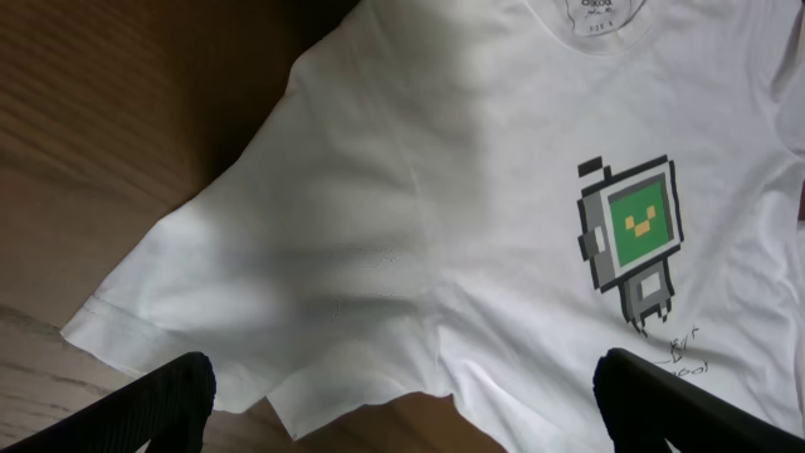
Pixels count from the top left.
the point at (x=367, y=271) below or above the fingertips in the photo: above
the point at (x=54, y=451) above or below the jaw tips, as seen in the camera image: below
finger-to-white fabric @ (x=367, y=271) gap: 0.146 m
